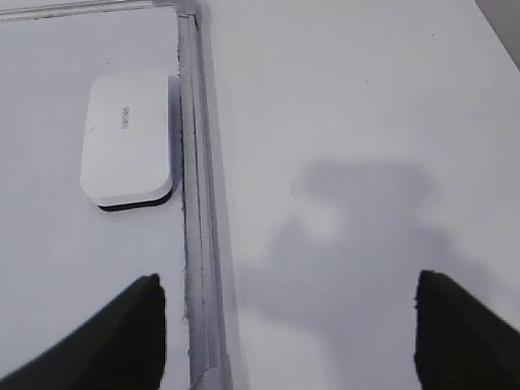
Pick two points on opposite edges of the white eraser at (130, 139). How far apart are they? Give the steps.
True size ≈ 6.3 cm
Endpoints: (83, 141), (169, 139)
Apparent size = √((169 − 83)² + (141 − 139)²) = 86 px
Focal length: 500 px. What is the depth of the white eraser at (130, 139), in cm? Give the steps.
Distance from the camera = focal length × true size / apparent size = 500 × 6.3 / 86 = 36.6 cm
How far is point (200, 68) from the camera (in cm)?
47.8
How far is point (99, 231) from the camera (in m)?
0.36
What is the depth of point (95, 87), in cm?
40.7
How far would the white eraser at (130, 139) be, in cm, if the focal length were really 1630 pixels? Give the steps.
Distance from the camera = focal length × true size / apparent size = 1630 × 6.3 / 86 = 119.4 cm
